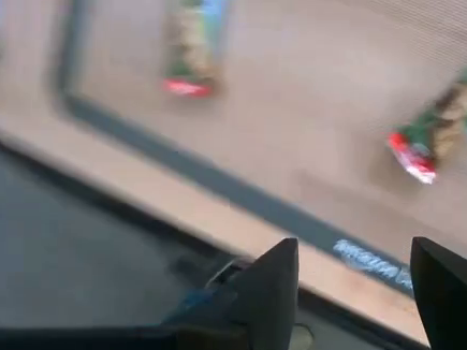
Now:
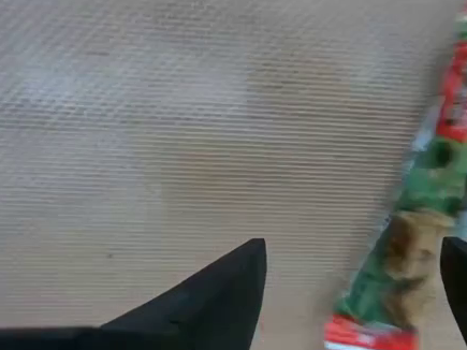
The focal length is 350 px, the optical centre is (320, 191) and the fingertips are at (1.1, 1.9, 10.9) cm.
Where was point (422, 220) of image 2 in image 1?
[464, 89]
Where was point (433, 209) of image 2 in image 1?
out of view
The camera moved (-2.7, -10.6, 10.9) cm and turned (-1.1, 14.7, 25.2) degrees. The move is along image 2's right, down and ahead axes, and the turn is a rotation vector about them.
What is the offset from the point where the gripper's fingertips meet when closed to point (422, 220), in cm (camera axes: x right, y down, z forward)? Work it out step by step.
Same point in image 1: (464, 89)
Lens distortion: small
Corrected for the turn = (464, 89) rotated by (1.1, -14.7, -25.2) degrees = (316, 57)
Disparity in y = 57 - 220 = -163 px
Pixels from centre = 57 - 191 = -134 px
Depth = (focal length · move down - pixels from centre · move ahead) / disparity = (350 · (-10.6) - (-134) · 10.9) / (-163) = (-3710 - (-1460.6)) / (-163) = -2249.4 / (-163) = 13.8 cm
Right of the camera = (x - centre x) · depth / focal length = (422 - 320) · 13.8 / 350 = 4.0 cm
Down from the camera = (y - centre y) · depth / focal length = (220 - 191) · 13.8 / 350 = 1.1 cm
Offset = (right, down, depth) - fingertips = (4.0, 1.1, 13.8) - (1.1, 1.9, 10.9) = (2.9, -0.8, 2.9) cm
Would closing now pinch that exact spot? no
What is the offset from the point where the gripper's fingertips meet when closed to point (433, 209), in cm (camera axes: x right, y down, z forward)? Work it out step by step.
Same point in image 1: out of view, so can't triangulate
Estimated depth ≈ 12.7 cm
Right of the camera = (x - centre x) · depth / focal length = (433 - 320) · 12.7 / 350 = 4.1 cm
Down from the camera = (y - centre y) · depth / focal length = (209 - 191) · 12.7 / 350 = 0.7 cm
Offset = (right, down, depth) - fingertips = (4.1, 0.7, 12.7) - (1.1, 1.9, 10.9) = (3.0, -1.2, 1.8) cm
Would closing now pinch that exact spot? no
